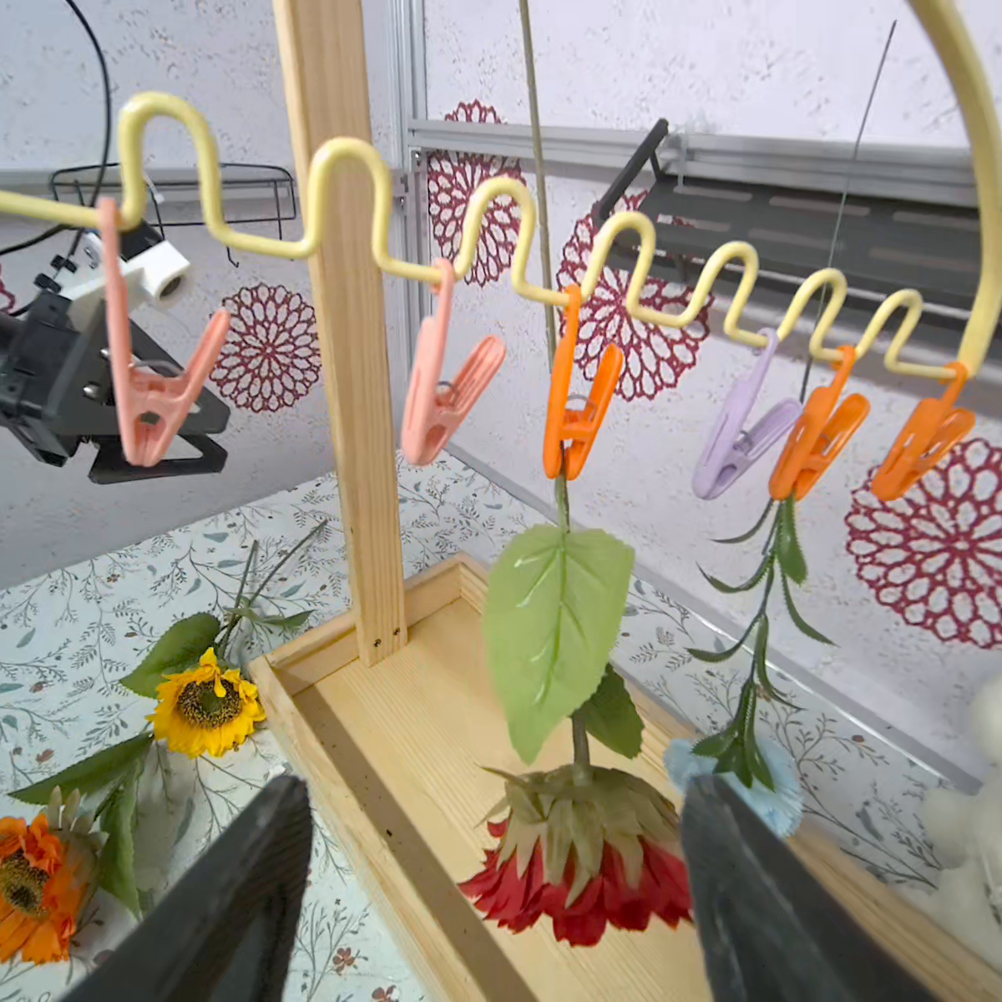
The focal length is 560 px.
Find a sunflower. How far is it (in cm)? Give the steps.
Pixel: (210, 711)
Opposite edges: (168, 676), (240, 743)
Span in the image = sqrt((240 - 168)^2 + (743 - 676)^2) = 98 px
Real span ≈ 8.0 cm
Distance from the camera = focal length * real span / span in the image = 560 * 8.0 / 98 = 45.7 cm
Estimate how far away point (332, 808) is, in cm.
38.5
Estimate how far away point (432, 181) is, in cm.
80.7
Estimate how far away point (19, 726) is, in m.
0.484
